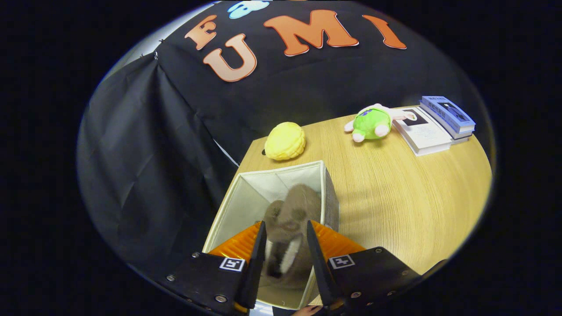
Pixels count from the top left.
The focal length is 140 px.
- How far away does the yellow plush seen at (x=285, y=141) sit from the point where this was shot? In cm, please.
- 47.2 cm
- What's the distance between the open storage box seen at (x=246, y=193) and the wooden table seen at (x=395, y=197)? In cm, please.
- 35.5 cm
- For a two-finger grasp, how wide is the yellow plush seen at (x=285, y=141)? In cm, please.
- 13.9 cm
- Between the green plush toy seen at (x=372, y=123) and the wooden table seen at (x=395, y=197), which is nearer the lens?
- the wooden table
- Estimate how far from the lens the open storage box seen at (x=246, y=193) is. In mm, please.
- 309 mm
